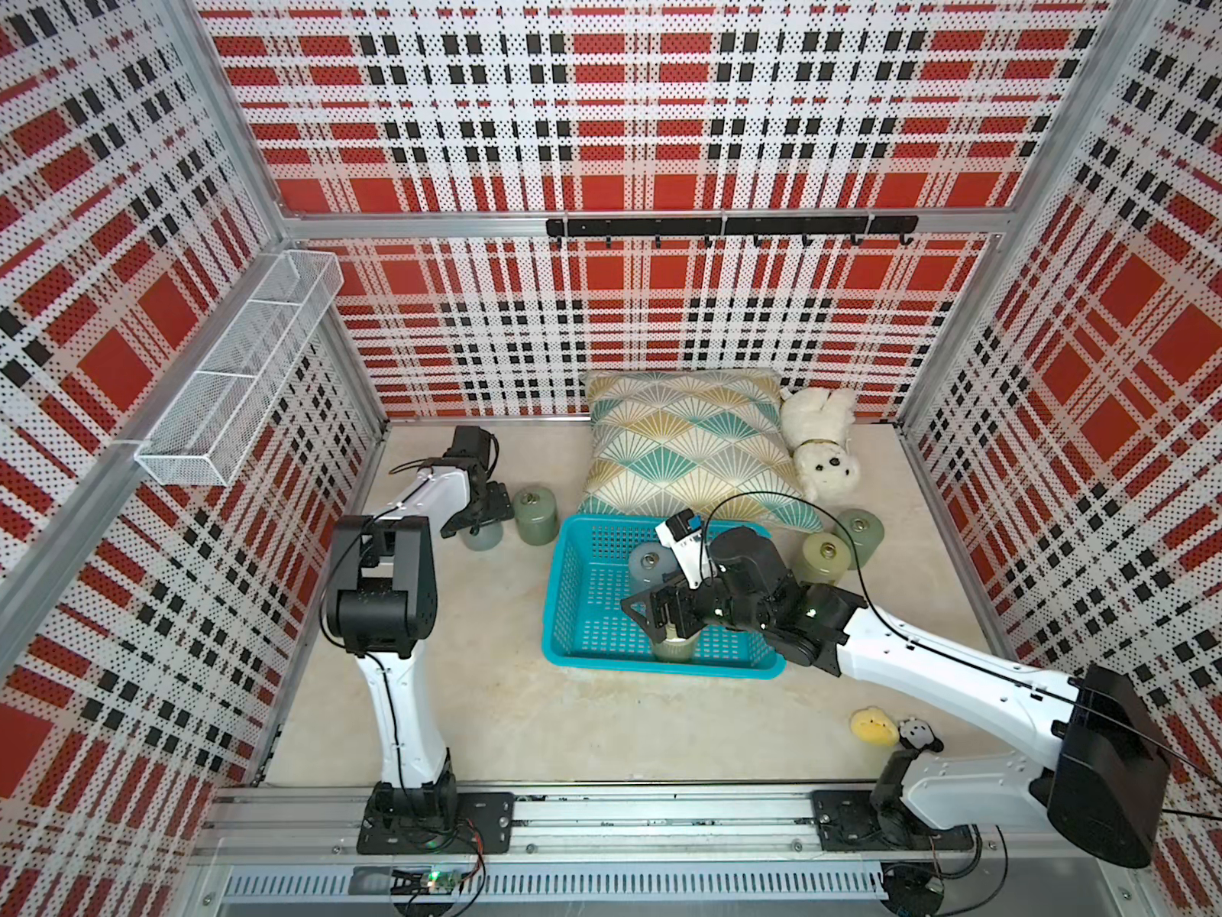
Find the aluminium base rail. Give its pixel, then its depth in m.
(547, 818), 0.768 m
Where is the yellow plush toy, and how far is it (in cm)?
(871, 723), 81.1 cm
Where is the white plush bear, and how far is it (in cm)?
(817, 426), 110.3 cm
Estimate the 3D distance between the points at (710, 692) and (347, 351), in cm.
92.9
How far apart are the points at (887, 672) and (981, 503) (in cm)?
68.9
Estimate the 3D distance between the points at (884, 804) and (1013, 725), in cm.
29.2
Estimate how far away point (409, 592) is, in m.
0.554
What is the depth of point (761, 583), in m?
0.586
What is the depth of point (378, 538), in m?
0.592
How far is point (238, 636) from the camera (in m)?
0.826
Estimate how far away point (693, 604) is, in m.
0.684
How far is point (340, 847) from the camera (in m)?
0.732
